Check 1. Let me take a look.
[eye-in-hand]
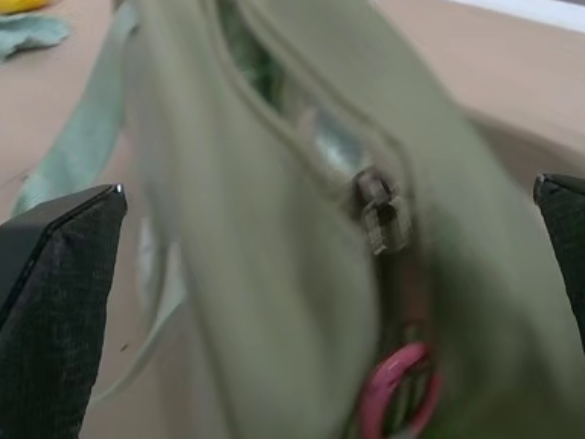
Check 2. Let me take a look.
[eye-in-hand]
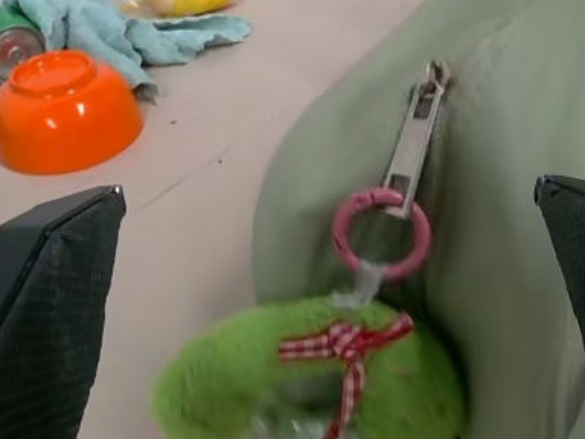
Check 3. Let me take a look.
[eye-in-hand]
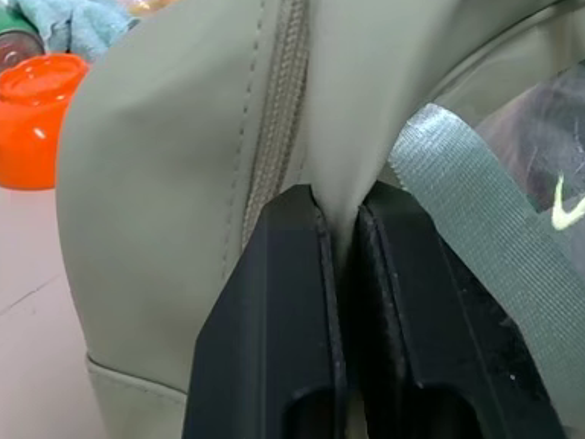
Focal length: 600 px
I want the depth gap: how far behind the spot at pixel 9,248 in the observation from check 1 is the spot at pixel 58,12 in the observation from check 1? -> The gap is 0.477 metres.
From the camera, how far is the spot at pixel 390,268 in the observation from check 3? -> Roughly 0.071 metres from the viewpoint.
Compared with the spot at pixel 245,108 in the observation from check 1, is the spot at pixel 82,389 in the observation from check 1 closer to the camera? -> yes
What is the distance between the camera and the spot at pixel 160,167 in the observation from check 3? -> The depth is 0.117 metres.
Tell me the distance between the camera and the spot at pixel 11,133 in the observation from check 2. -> Looks like 0.394 metres.
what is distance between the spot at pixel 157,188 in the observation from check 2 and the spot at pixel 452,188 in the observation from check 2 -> Straight line: 0.281 metres.
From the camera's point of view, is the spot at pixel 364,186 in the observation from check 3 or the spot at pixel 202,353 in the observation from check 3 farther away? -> The spot at pixel 364,186 in the observation from check 3 is further away.
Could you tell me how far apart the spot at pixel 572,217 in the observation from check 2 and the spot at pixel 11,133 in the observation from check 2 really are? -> approx 0.383 metres
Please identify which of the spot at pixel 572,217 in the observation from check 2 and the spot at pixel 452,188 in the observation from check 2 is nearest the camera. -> The spot at pixel 572,217 in the observation from check 2, it seems.
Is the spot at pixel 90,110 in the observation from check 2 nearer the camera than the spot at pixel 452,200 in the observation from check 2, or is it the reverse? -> The spot at pixel 452,200 in the observation from check 2, it seems.
